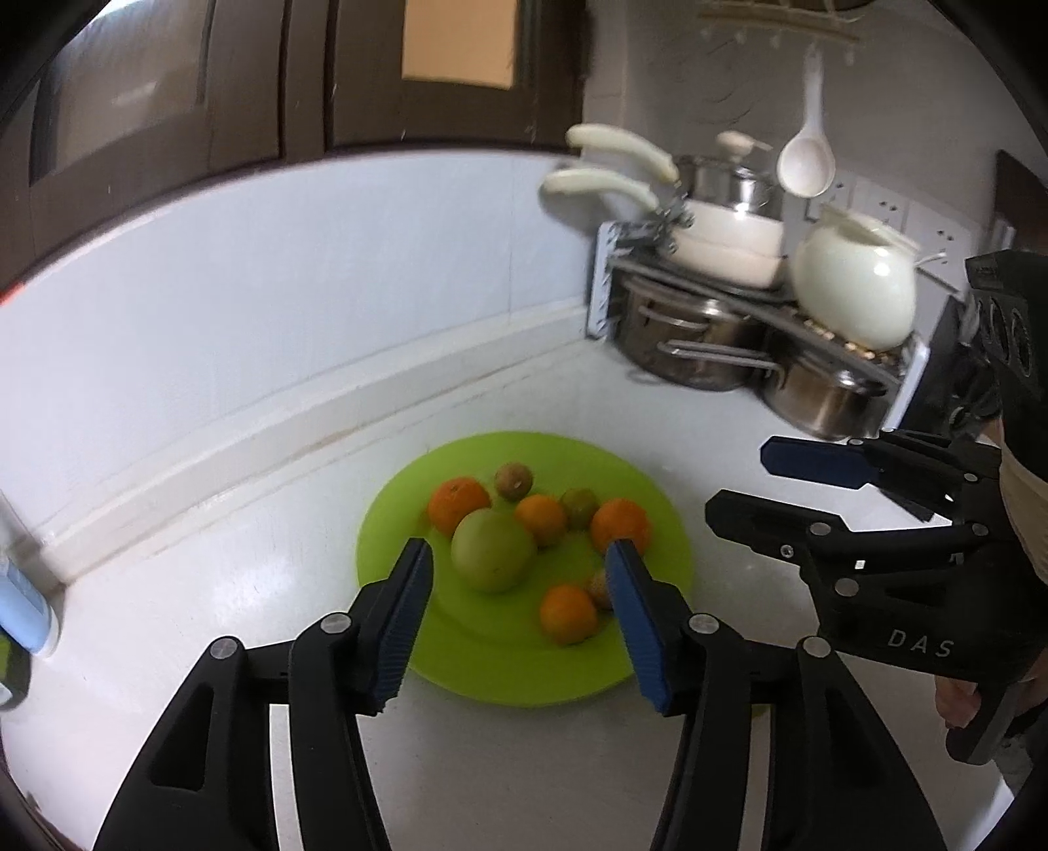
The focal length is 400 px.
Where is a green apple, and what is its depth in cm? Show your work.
Position in the image: (492, 550)
Edge pixels: (461, 521), (521, 581)
Size in the image = √((521 − 461)² + (581 − 521)²) = 85 px
Physical size ≈ 4.9 cm
Distance from the camera = focal length × physical size ÷ size in the image = 400 × 4.9 ÷ 85 = 23.1 cm
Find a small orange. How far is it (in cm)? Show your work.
Position in the image: (464, 495)
Edge pixels: (431, 522), (480, 483)
Size in the image = √((480 − 431)² + (522 − 483)²) = 63 px
Physical size ≈ 4.2 cm
Distance from the camera = focal length × physical size ÷ size in the image = 400 × 4.2 ÷ 63 = 26.7 cm
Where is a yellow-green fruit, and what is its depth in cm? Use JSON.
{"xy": [580, 503], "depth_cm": 26.7}
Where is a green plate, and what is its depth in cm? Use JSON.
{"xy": [485, 648], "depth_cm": 20.2}
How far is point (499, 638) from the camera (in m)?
0.211
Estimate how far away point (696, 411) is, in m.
0.416
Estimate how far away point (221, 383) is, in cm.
26.2
